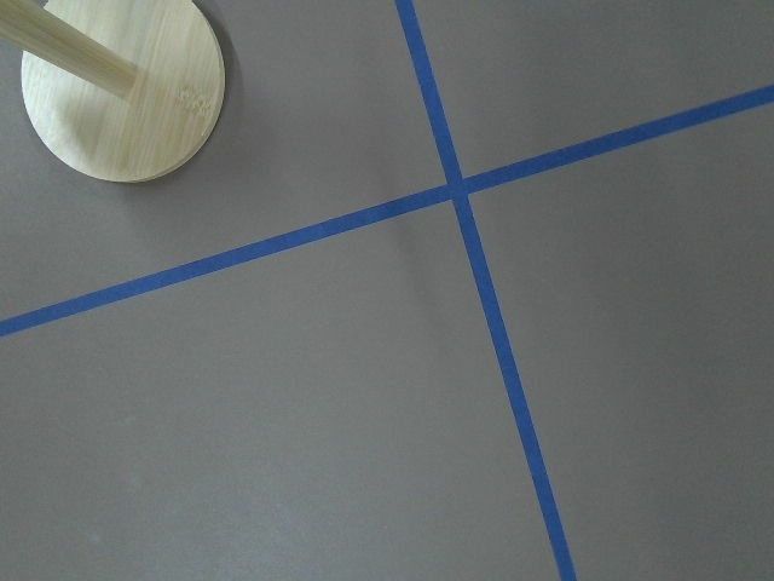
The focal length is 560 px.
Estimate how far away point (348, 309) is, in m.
0.36
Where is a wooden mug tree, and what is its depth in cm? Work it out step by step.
Location: (125, 75)
Endpoints: (22, 90), (223, 90)
Span in pixels = 223 − 22 = 201 px
True span ≈ 12.8 cm
Distance = focal length × true span ÷ span in pixels = 560 × 12.8 ÷ 201 = 35.7 cm
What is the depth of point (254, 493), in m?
0.38
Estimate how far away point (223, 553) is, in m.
0.38
